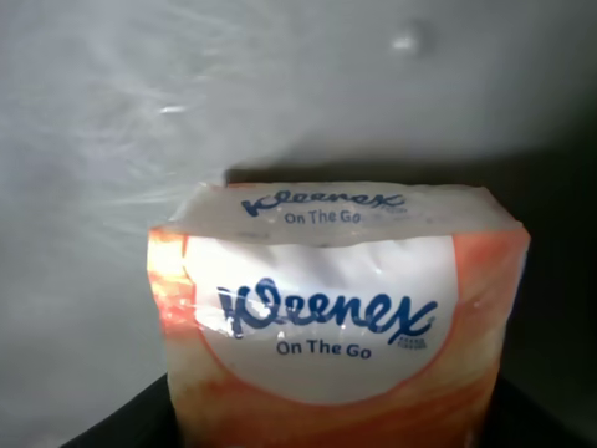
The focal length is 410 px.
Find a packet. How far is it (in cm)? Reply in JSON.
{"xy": [335, 285], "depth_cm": 5.8}
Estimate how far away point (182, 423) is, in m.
0.069
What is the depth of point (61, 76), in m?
0.074
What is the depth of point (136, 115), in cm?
7.7
